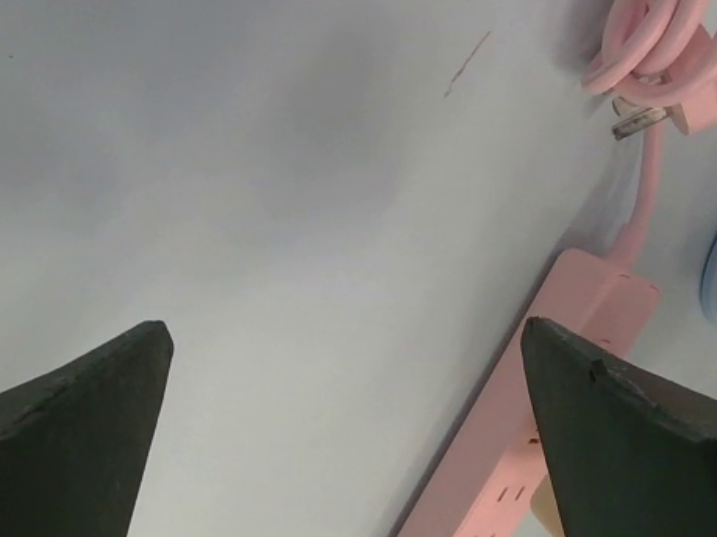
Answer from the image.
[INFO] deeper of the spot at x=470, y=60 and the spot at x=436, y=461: the spot at x=436, y=461
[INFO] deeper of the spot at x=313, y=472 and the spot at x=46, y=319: the spot at x=313, y=472
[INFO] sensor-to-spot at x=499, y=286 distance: 0.253m
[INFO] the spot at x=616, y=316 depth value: 0.250m
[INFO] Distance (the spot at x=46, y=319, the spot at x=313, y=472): 0.127m
